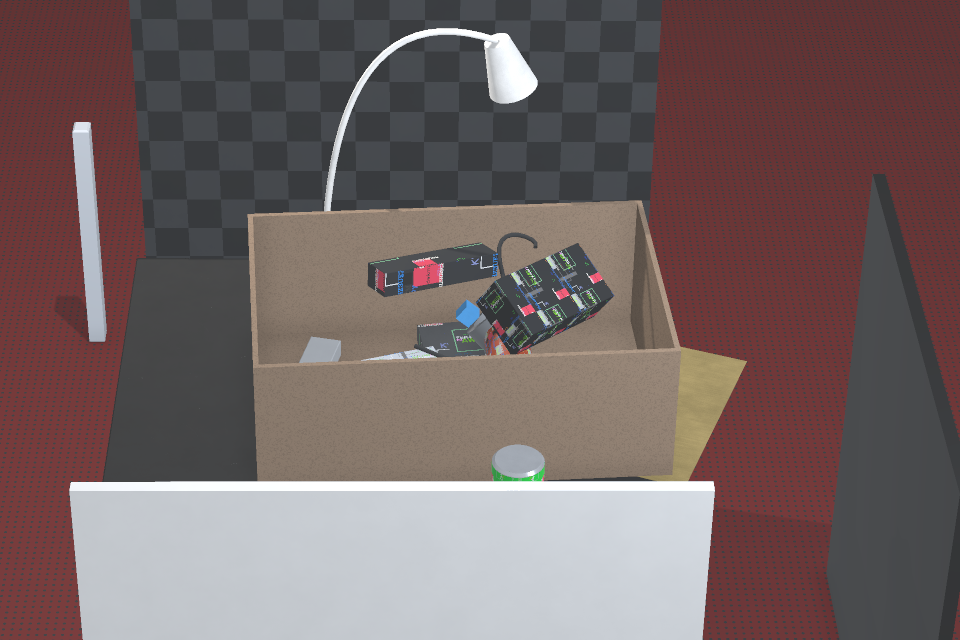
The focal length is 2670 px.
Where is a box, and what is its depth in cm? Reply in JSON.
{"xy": [544, 299], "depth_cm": 386.1}
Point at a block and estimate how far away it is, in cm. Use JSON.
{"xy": [467, 313], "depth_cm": 406.1}
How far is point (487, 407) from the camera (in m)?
3.78
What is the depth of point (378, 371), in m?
3.73
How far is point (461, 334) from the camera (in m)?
4.11
